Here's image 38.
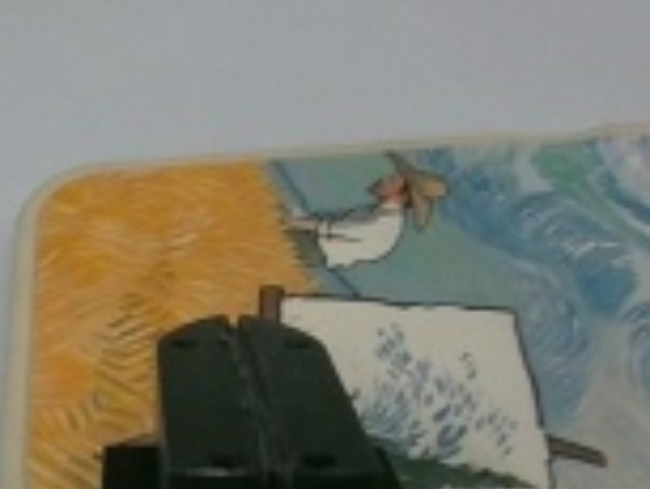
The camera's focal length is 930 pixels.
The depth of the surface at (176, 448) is 79 mm.
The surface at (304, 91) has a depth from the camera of 206 mm.
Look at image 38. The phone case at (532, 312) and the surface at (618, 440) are 24 mm apart.
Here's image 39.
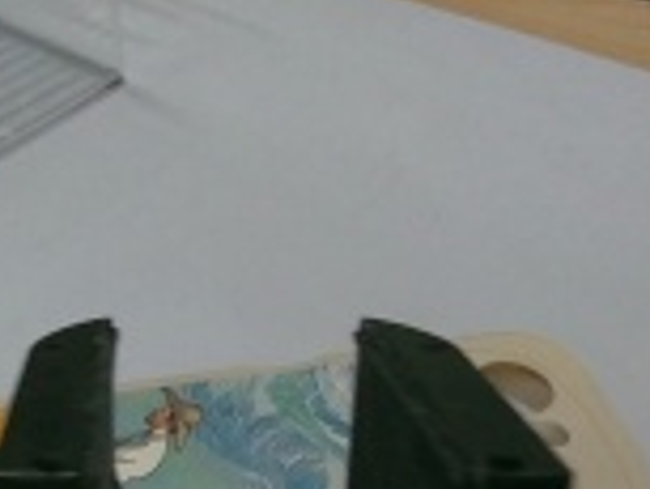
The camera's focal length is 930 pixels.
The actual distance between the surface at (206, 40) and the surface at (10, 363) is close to 183 mm.
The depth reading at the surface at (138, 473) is 199 mm.
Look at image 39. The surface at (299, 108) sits 342 mm from the camera.
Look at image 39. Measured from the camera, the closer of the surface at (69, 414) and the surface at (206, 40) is the surface at (69, 414).
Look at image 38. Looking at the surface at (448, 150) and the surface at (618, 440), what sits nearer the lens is the surface at (618, 440).
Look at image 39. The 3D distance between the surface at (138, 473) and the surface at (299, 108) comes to 176 mm.
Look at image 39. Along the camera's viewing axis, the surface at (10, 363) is 240 mm out.
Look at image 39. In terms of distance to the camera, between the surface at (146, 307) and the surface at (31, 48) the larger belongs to the surface at (31, 48).
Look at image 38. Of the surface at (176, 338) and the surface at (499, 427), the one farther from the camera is the surface at (499, 427).
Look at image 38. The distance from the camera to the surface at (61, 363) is 137 mm.
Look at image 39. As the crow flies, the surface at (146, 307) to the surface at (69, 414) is 179 mm.
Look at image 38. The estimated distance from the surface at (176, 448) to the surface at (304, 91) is 137 mm.
